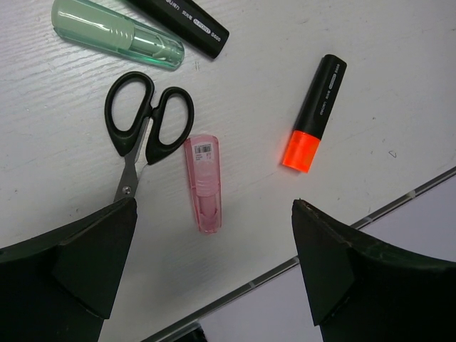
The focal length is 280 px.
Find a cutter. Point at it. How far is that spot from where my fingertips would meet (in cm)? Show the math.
Where the fingertips would meet: pixel (212, 205), depth: about 14.9 cm
Cutter: pixel (204, 184), depth: about 22.5 cm
Forward = object depth - fingertip depth = 22.5 - 14.9 = 7.6 cm
Right of the fingertips: about -0.9 cm
Down from the fingertips: about -0.8 cm
Straight-line distance = sqrt(forward^2 + right^2 + down^2) = sqrt(7.6^2 + (-0.9)^2 + (-0.8)^2) = 7.7 cm
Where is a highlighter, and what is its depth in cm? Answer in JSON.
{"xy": [117, 34], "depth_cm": 18.5}
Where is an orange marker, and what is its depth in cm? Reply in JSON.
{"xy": [315, 110], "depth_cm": 24.3}
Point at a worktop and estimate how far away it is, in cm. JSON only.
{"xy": [399, 85], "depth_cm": 28.6}
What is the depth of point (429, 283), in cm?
5.0
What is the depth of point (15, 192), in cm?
19.4
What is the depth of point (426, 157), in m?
0.319
